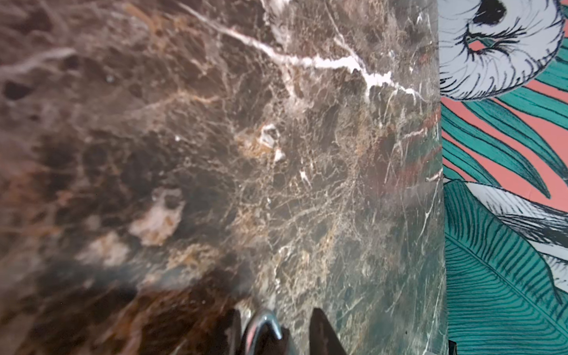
Say the depth of pixel (505, 134).
Around 43.6cm.
Say the depth of pixel (456, 56).
Around 44.4cm.
Say the depth of pixel (71, 189).
Around 6.0cm.
Say the depth of pixel (42, 286).
Around 5.6cm.
Say the depth of pixel (419, 161).
Around 31.4cm.
Say the depth of pixel (354, 114).
Around 17.6cm.
What distance separates pixel (71, 189) from pixel (419, 161)?
It's about 32.9cm.
